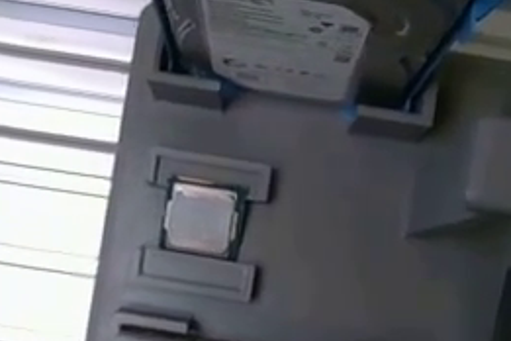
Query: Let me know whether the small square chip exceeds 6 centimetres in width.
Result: no
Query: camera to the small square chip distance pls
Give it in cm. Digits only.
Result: 36.4
